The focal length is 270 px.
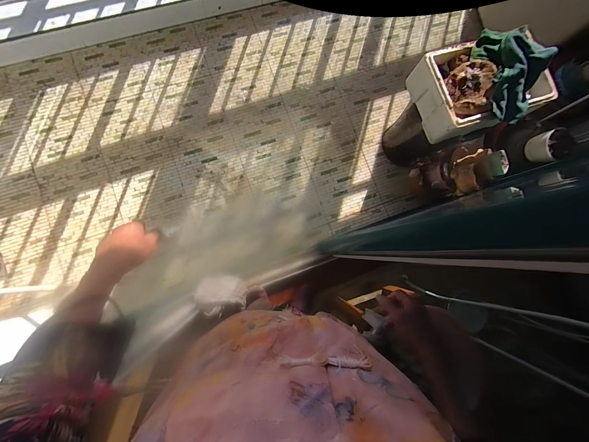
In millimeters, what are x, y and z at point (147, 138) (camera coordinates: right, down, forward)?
(-695, -392, 1271)

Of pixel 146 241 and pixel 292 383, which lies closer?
pixel 292 383

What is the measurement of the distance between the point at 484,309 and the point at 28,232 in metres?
1.943

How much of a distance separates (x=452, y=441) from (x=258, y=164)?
122.2 centimetres

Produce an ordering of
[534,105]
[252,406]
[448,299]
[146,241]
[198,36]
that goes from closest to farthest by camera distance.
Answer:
1. [252,406]
2. [146,241]
3. [534,105]
4. [448,299]
5. [198,36]

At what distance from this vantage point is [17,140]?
124.3 centimetres

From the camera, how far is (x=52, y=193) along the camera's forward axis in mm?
1218

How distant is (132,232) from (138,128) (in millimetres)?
1076

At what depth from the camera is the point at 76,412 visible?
287mm

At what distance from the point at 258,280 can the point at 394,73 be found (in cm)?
129.7

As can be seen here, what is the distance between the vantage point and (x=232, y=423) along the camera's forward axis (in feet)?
0.547

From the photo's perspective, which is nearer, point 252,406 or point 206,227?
point 252,406

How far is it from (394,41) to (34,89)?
6.043 feet

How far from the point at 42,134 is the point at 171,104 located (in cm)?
60.5

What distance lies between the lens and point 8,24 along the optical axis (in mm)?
1199

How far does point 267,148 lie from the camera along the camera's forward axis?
1.336 m

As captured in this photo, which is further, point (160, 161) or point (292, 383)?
point (160, 161)

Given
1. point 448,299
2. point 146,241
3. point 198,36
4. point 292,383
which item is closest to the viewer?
point 292,383

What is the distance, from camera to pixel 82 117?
1266mm

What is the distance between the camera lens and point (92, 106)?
1.283 m

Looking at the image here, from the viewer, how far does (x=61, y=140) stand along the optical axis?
124.8 cm

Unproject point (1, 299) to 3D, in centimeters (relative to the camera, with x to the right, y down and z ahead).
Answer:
(-127.8, 34.3, 117.2)

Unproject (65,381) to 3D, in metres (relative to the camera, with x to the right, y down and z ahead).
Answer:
(-0.239, 0.168, 0.280)
